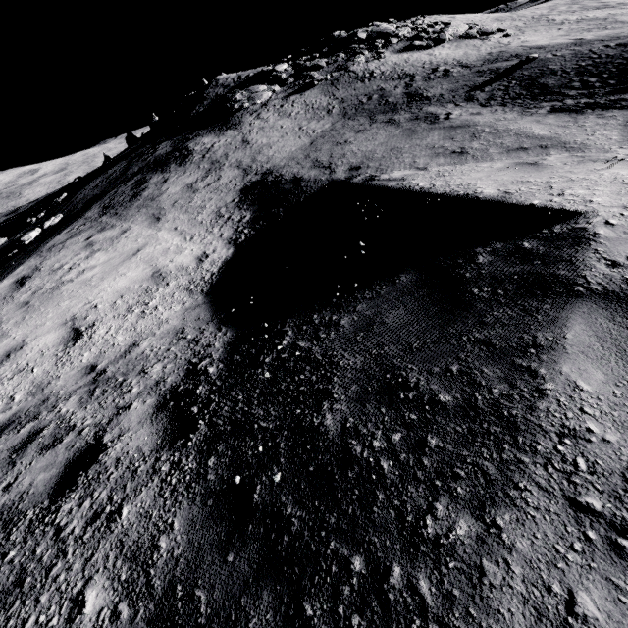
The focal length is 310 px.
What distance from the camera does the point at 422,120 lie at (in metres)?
10.9

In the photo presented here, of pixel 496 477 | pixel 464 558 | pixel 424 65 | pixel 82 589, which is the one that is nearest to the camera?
pixel 464 558

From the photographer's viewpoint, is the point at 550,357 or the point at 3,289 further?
the point at 3,289

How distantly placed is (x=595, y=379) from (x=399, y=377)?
3.87 ft

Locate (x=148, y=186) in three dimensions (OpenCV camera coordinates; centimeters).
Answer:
(-708, -544, 1345)

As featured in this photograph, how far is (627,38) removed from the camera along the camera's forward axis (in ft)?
36.0

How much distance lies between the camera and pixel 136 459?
9.84ft

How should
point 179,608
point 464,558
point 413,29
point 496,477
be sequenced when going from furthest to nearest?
point 413,29, point 179,608, point 496,477, point 464,558

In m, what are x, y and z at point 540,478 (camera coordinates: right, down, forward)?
(1.11, 0.81, 1.54)

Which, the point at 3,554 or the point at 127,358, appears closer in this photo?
the point at 3,554

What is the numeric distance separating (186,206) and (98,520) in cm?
1021

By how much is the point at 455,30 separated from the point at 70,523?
2862 centimetres

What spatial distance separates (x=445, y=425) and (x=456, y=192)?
410 centimetres

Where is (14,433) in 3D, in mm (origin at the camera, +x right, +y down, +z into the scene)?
(-3772, 1500, 3951)

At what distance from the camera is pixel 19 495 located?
2.99m

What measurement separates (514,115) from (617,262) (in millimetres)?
8446

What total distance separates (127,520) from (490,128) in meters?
10.6

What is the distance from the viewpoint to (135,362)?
15.8 ft

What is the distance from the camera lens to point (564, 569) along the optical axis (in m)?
1.28

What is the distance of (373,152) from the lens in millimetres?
9906

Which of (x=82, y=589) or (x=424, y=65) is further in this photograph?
(x=424, y=65)

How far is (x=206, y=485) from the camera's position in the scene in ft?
8.27

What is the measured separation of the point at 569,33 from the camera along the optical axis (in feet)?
51.7
